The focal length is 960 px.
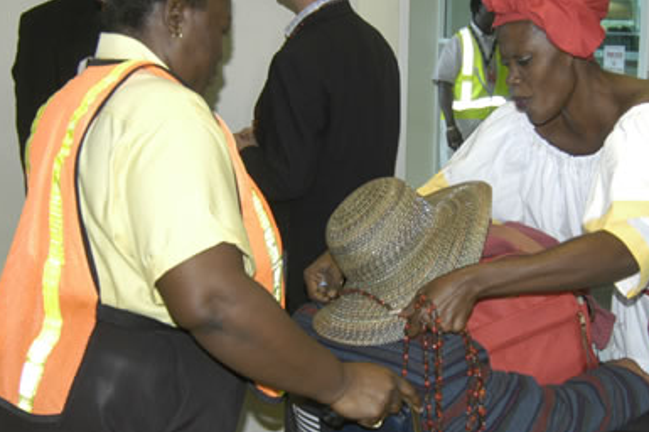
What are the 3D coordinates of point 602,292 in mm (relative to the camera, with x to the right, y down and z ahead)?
(1163, 320, 3934)

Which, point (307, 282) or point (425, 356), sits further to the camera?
point (307, 282)

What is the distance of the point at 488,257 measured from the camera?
183cm

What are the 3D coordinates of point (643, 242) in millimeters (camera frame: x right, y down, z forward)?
(570, 46, 1680)

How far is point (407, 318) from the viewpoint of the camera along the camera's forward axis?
5.23 feet

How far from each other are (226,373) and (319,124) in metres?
1.53

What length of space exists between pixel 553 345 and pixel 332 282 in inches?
21.7

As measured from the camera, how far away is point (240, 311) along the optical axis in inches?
52.0

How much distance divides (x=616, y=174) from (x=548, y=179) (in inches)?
16.4

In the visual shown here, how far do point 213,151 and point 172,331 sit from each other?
0.99 feet

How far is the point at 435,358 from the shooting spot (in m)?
1.54

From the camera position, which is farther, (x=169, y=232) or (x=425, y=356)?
(x=425, y=356)

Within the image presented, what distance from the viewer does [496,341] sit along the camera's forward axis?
1688 millimetres

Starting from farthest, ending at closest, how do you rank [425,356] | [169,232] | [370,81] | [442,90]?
[442,90]
[370,81]
[425,356]
[169,232]

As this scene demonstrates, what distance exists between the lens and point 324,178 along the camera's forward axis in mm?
3056

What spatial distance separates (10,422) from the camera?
60.3 inches

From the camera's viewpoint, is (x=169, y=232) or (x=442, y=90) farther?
(x=442, y=90)

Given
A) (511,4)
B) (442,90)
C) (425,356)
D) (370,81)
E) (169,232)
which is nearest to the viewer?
(169,232)

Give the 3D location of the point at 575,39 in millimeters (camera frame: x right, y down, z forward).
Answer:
(486, -342, 1842)

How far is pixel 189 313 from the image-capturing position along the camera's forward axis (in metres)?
1.31

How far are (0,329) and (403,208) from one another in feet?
2.25

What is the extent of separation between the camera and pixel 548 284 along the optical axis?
165cm

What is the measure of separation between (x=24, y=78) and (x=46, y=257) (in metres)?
1.95
